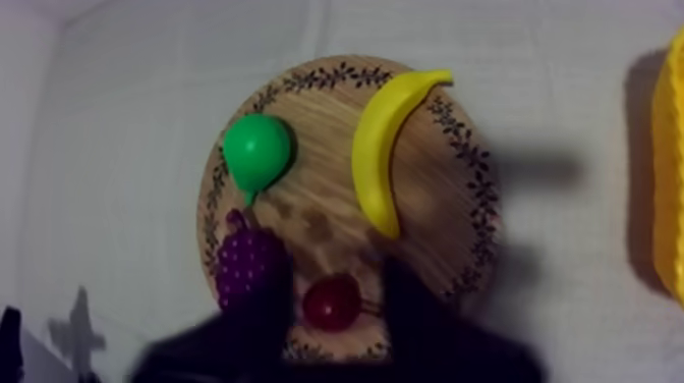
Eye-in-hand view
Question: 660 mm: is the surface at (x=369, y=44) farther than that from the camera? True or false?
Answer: False.

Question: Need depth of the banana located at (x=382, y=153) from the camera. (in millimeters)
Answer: 321

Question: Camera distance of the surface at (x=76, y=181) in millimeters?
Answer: 531

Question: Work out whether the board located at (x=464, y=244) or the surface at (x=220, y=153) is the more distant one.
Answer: surface at (x=220, y=153)

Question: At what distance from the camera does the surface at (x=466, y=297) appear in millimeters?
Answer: 304

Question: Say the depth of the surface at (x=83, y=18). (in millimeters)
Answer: 608

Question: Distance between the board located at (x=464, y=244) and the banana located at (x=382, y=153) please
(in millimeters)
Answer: 100

